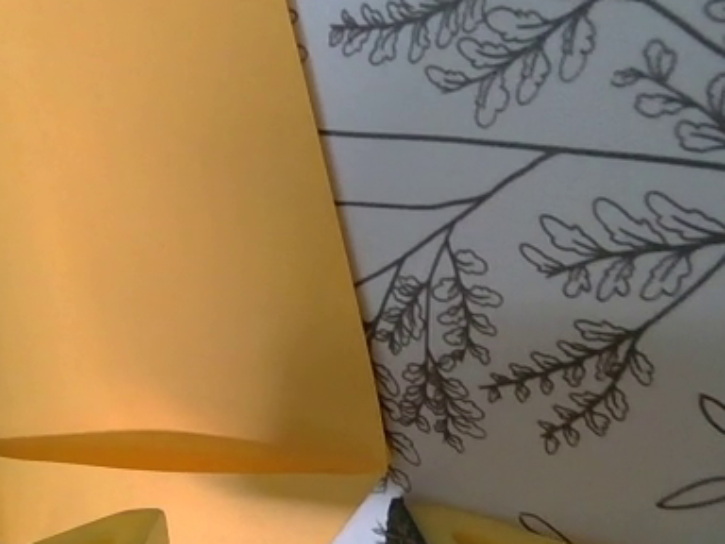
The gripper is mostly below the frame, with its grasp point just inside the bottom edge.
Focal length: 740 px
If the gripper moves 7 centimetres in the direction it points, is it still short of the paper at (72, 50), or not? nope
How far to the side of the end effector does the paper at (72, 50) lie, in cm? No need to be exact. 3 centimetres left or so.
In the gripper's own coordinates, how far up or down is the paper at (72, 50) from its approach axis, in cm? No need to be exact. The gripper should go 6 centimetres up.
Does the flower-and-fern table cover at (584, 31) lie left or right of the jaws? Right, judging by the image.
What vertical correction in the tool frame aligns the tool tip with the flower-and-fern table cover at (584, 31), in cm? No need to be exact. Moving 6 centimetres up aligns it.
